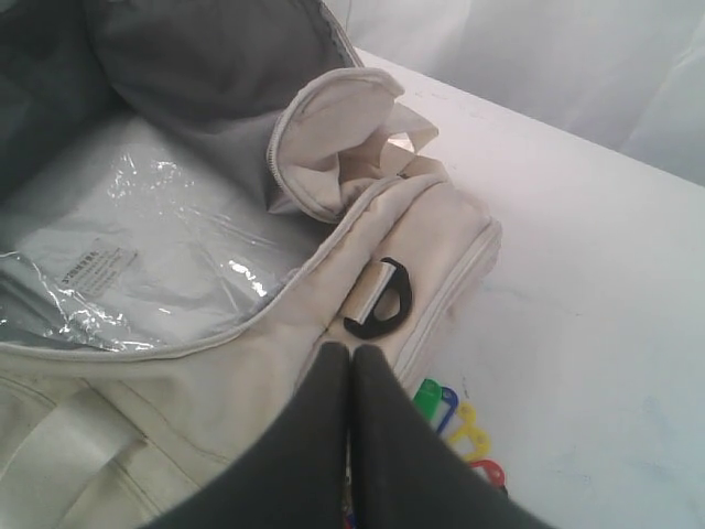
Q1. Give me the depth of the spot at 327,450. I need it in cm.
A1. 7.6 centimeters from the camera.

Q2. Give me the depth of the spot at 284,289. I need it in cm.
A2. 27.9 centimeters from the camera.

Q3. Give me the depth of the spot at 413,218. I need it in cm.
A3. 32.6 centimeters from the camera.

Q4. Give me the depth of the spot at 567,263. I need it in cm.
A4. 52.2 centimeters from the camera.

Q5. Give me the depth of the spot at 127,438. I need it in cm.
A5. 25.6 centimeters from the camera.

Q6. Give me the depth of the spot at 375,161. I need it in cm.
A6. 41.1 centimeters from the camera.

